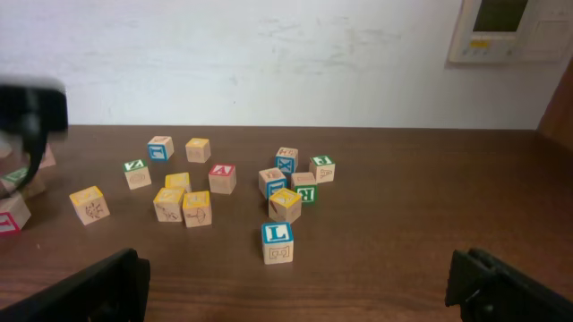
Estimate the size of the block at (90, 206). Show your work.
Physical size ≈ 4.1 cm
Edges: (84, 190), (96, 220)
Apparent size = √((96 - 84)² + (220 - 190)²) = 32 px
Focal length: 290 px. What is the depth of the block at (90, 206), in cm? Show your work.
Distance from the camera = focal length · physical size / apparent size = 290 · 4.1 / 32 = 37.2 cm
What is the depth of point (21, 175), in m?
0.394
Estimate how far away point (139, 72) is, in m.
0.574
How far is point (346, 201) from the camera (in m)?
0.403
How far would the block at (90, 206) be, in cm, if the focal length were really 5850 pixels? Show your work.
Distance from the camera = focal length · physical size / apparent size = 5850 · 4.1 / 32 = 749.5 cm
